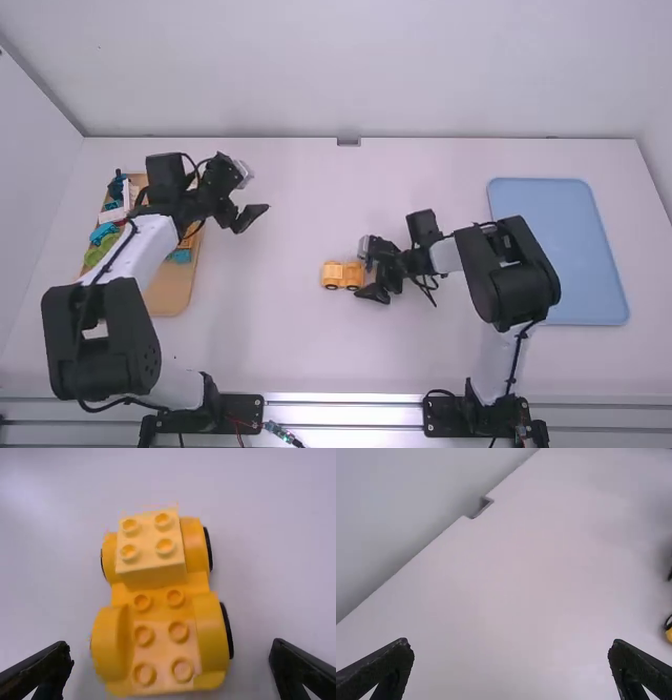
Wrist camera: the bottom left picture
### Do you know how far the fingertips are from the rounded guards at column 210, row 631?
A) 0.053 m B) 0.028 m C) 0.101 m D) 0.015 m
B

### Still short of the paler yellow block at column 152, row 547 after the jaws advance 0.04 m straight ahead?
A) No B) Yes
A

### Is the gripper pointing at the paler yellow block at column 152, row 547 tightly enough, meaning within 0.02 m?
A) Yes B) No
B

